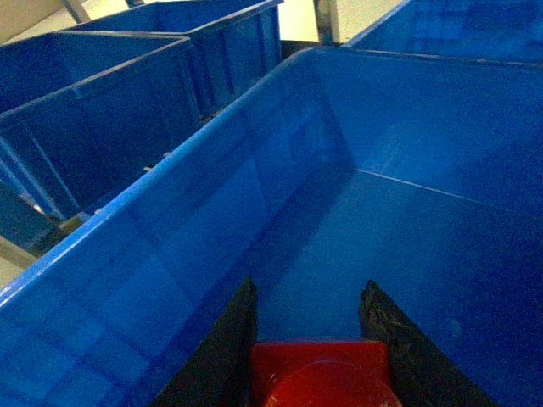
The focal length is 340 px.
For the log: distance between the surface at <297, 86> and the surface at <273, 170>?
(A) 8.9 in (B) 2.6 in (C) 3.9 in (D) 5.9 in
(C) 3.9 in
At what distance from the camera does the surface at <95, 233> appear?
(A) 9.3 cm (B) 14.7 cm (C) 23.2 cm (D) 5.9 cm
(C) 23.2 cm
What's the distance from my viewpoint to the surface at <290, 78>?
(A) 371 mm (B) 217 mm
(A) 371 mm
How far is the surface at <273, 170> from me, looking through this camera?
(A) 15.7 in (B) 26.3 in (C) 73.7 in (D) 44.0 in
(A) 15.7 in
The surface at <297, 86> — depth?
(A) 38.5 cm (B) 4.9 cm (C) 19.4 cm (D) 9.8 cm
(A) 38.5 cm
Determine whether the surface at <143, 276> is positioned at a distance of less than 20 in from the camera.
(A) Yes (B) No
(A) Yes
